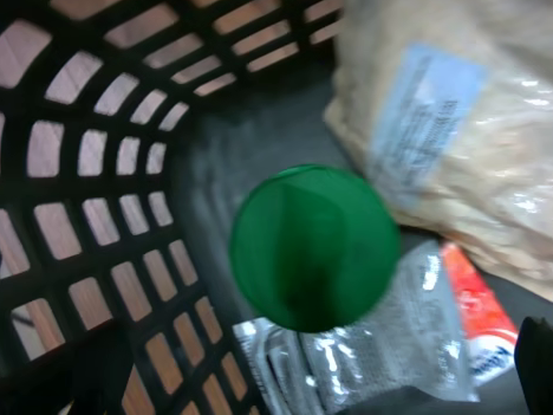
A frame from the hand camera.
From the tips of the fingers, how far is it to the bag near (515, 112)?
approx. 115 millimetres

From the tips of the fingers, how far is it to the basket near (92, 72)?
approx. 127 millimetres

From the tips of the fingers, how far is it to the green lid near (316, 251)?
approx. 53 millimetres

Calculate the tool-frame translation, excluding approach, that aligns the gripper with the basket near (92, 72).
86 millimetres left, 54 millimetres up

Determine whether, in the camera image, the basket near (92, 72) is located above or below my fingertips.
above

